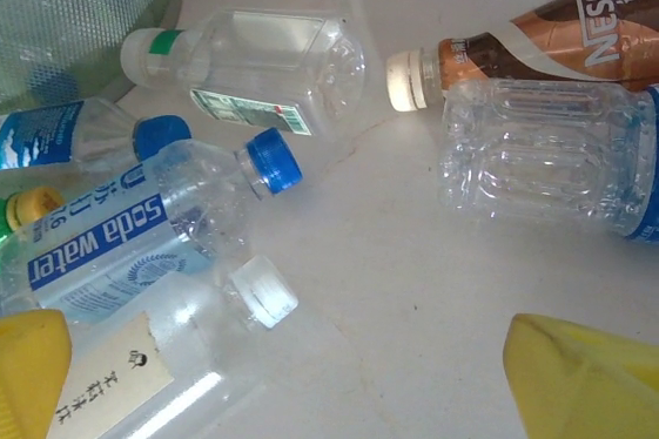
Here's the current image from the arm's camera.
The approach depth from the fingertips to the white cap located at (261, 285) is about 89 millimeters.
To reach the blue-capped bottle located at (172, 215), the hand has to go left.
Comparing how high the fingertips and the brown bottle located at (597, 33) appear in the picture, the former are lower.
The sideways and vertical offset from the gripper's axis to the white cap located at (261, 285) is 11 millimeters left and 63 millimeters down.
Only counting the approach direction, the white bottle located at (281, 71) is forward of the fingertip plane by 158 millimeters.
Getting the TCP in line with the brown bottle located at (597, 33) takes 132 millimeters right and 37 millimeters up.
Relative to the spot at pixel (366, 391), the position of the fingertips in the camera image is higher.
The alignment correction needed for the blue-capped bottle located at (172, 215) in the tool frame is 54 millimeters left and 44 millimeters down.
